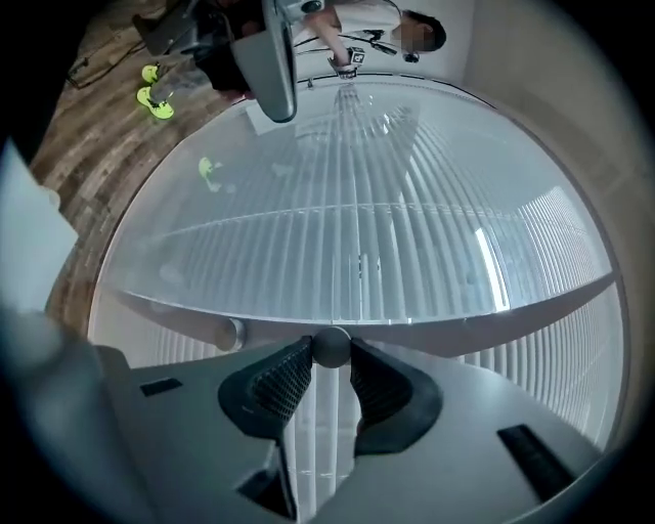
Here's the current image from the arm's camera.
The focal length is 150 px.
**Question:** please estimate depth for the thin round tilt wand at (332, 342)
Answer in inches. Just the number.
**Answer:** 4.3

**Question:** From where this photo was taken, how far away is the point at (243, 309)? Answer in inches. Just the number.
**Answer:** 6.4

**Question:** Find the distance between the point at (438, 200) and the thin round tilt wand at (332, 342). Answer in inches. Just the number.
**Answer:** 9.2

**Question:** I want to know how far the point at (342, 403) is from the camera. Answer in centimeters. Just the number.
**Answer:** 11.1

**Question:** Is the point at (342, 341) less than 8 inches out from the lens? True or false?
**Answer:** true

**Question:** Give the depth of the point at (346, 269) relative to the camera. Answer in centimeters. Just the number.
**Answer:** 16.9

